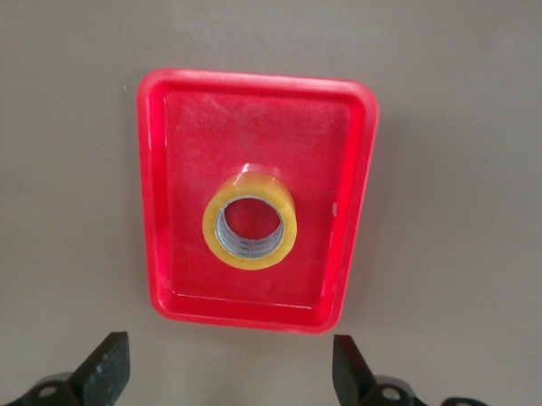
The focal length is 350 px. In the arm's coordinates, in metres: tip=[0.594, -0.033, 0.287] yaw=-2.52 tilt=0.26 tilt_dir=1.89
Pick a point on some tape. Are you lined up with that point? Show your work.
Tape: pixel (250, 228)
Where the gripper would land: (262, 192)
Offset right in the image ≈ -0.018 m
Offset up in the image ≈ -0.067 m
Image right, in the arm's axes = (cos(yaw), sin(yaw)) = (cos(-2.52), sin(-2.52)) = (-0.813, -0.582)
Image up, in the arm's axes = (-sin(yaw), cos(yaw)) = (0.582, -0.813)
Move = offset right * image right + offset up * image up = -0.018 * (-0.813, -0.582) + (-0.067) * (0.582, -0.813) = (-0.024, 0.065) m
New position = tip + move = (0.594, -0.033) + (-0.024, 0.065) = (0.570, 0.032) m
Distance to move = sqrt((-0.024)^2 + 0.065^2) = 0.069 m
Lined up (within 0.02 m)? 0.069 >= 0.02, so no
